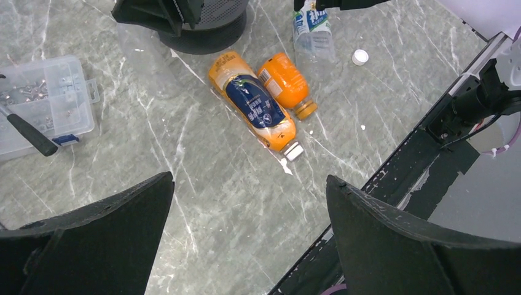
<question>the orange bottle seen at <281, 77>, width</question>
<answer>6.1 centimeters.</answer>
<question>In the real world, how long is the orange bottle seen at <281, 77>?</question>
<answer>11.7 centimeters.</answer>
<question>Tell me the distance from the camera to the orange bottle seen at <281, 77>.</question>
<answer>44.8 centimeters.</answer>
